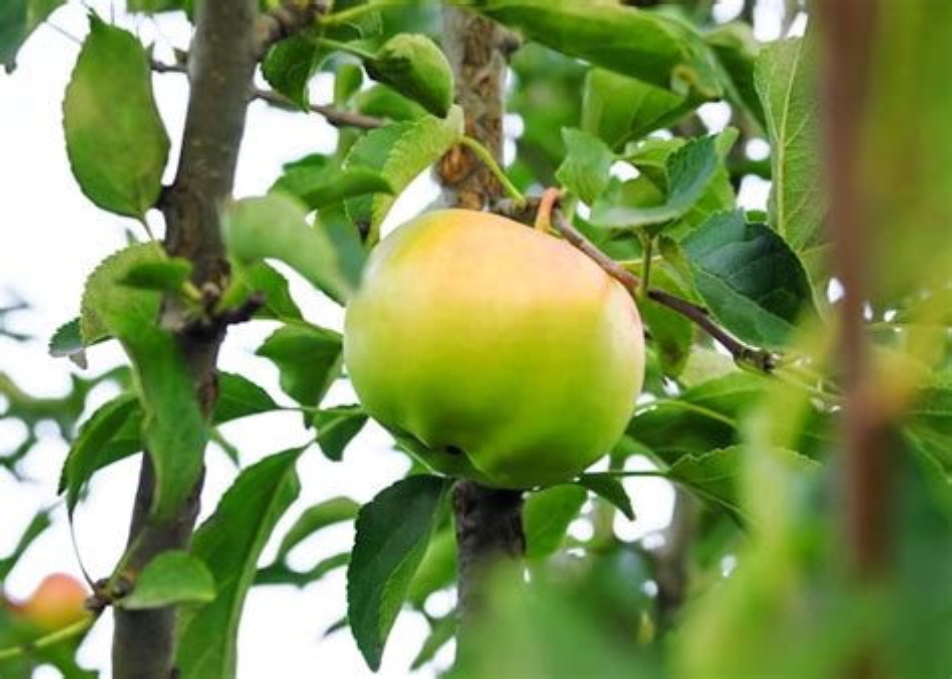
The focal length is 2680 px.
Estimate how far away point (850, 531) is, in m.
0.402
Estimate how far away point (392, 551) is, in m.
0.793
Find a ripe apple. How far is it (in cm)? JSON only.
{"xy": [493, 350], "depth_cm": 69.7}
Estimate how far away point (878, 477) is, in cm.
39.8
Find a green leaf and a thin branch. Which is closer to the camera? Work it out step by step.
Green leaf: at (151, 372), depth ≈ 61.7 cm
Thin branch: at (667, 300), depth ≈ 75.9 cm
Depths: 61.7 < 75.9
Closer to the camera: green leaf
